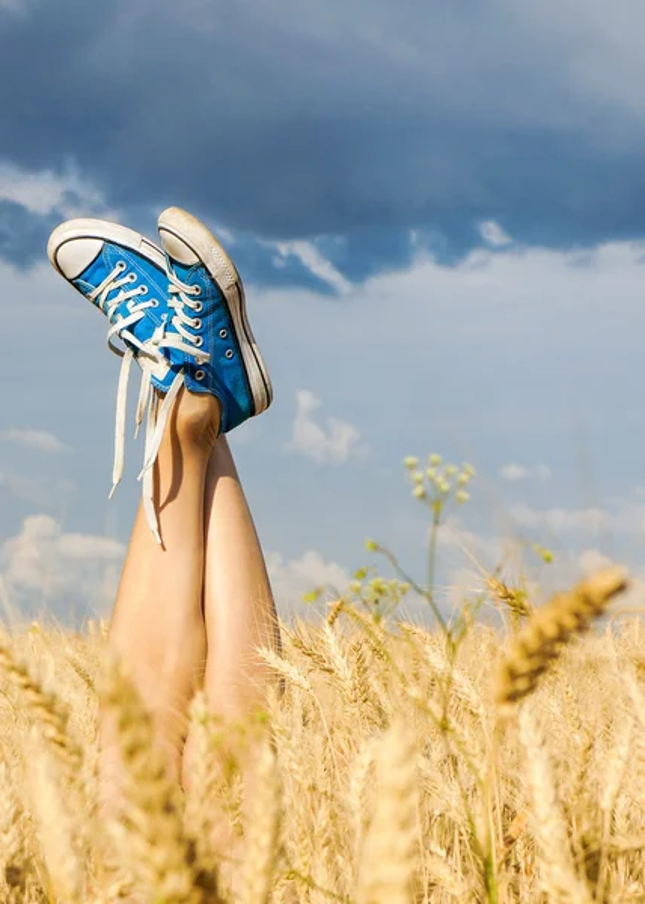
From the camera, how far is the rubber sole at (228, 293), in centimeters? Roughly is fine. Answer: 147 centimeters or so.
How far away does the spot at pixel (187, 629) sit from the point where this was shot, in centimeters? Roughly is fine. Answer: Somewhere near 127 centimeters.
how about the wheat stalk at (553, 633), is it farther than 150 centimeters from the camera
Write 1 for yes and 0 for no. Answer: 0
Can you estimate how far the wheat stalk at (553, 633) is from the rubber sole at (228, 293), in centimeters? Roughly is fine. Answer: The distance is about 84 centimeters.
